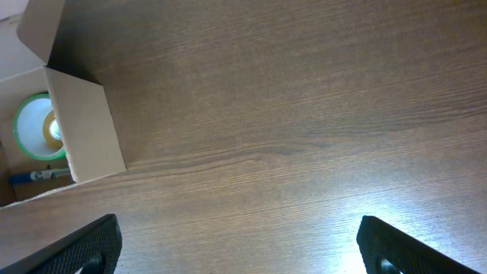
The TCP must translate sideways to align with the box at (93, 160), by 189 millimetres left.
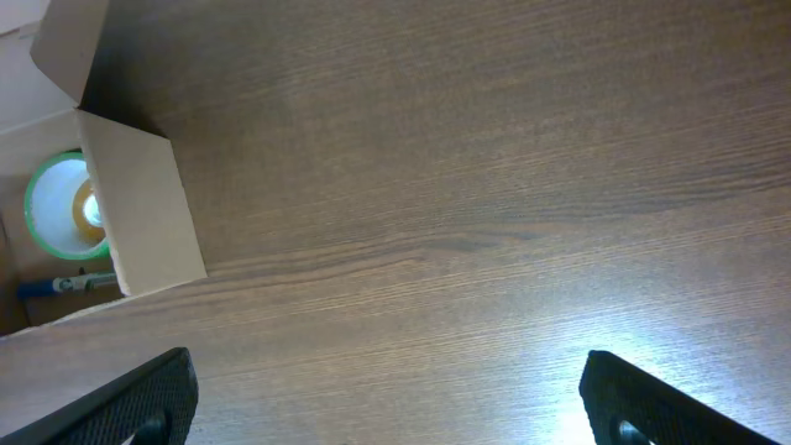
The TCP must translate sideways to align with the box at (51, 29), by 241 millimetres left.
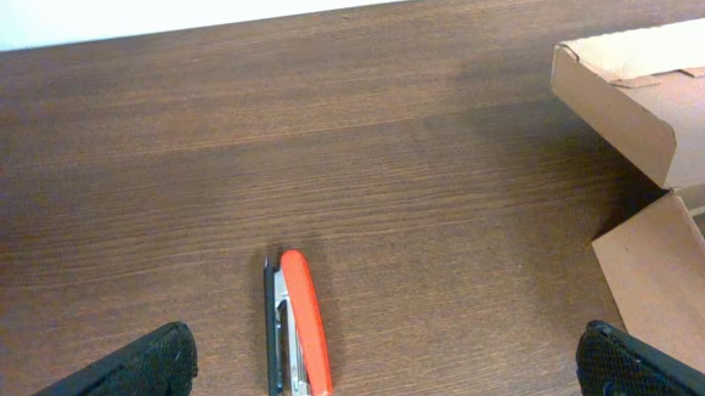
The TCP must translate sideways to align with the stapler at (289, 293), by 70 millimetres left.
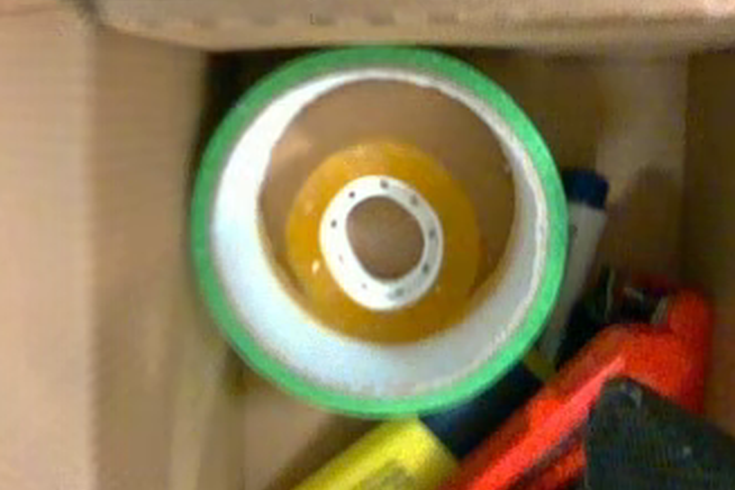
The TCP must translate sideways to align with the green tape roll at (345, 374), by 20 millimetres right.
